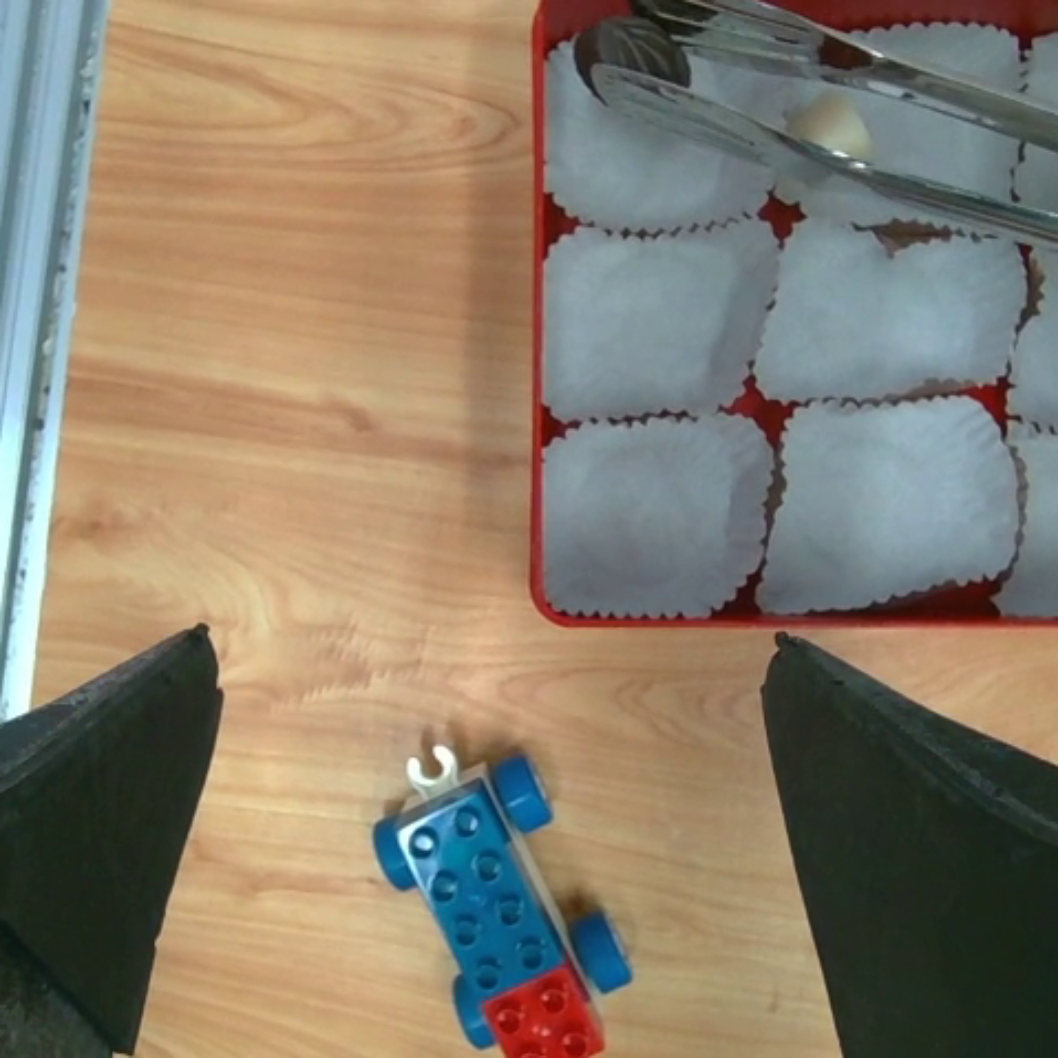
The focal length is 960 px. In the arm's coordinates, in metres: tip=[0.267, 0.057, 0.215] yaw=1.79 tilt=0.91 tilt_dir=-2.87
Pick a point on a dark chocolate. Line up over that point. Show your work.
Dark chocolate: pixel (628, 43)
Going straight down, the gripper lands at: (527, 591)
Gap right in the image ≈ 0.032 m
Gap up in the image ≈ 0.180 m
Image right, in the arm's axes = (cos(yaw), sin(yaw)) = (cos(1.79), sin(1.79)) = (-0.217, 0.976)
Image up, in the arm's axes = (-sin(yaw), cos(yaw)) = (-0.976, -0.217)
Move = gap right × image right + gap up × image up = 0.032 × (-0.217, 0.976) + 0.180 × (-0.976, -0.217) = (-0.183, -0.008) m
Target = tip + move = (0.267, 0.057) + (-0.183, -0.008) = (0.084, 0.049) m
Length of the move = √((-0.183)² + (-0.008)²) = 0.183 m
Lined up before moving (within 0.02 m)? 0.183 ≥ 0.02, so no
